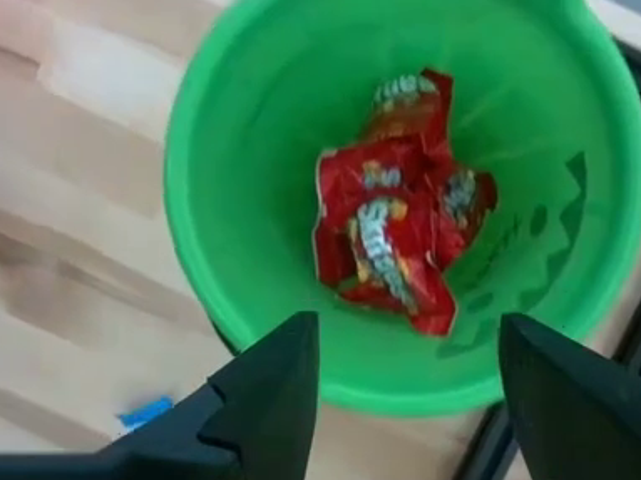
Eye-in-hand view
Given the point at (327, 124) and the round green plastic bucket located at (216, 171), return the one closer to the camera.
The round green plastic bucket located at (216, 171)
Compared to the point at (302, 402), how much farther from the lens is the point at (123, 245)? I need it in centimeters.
Approx. 24.8 cm
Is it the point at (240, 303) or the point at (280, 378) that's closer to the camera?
The point at (280, 378)
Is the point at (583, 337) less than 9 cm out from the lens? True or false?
False
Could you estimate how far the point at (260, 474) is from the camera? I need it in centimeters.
Approx. 6.8 cm
